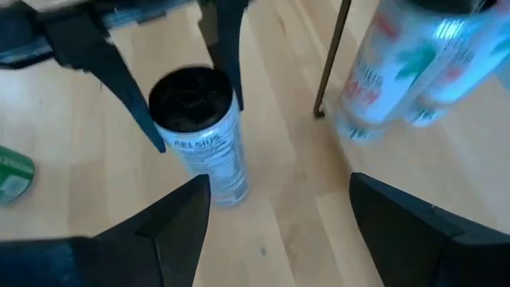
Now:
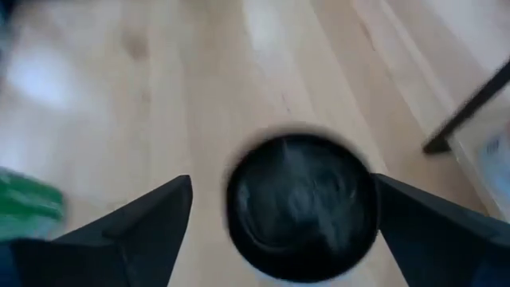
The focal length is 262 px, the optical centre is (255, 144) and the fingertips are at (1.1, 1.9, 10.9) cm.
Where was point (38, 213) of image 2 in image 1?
[12, 171]
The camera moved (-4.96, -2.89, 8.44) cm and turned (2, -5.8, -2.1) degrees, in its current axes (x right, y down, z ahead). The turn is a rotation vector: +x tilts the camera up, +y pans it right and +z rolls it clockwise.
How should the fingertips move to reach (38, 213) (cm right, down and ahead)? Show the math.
Same point in image 1: (12, 171)
Lens distortion: small
Corrected for the turn = (12, 171) rotated by (-2, 5.8, 2.1) degrees = (56, 170)
Parallax in y = 170 − 213 = -43 px
Pixels from centre = 170 − 144 = 26 px
Depth = (focal length × move down − pixels from centre × move ahead) / parallax = (262 × (-2.89) − 26 × 8.44) / (-43) = (-757.18 − 219.44) / (-43) = -976.62 / (-43) = 22.7 cm
Right of the camera ≈ -19.1 cm
Down from the camera ≈ 6.0 cm
Offset = (right, down, depth) − fingertips = (-19.1, 6.0, 22.7) − (1.1, 1.9, 10.9) = (-20.2, 4.1, 11.8) cm
Would closing now pinch that exact spot? no
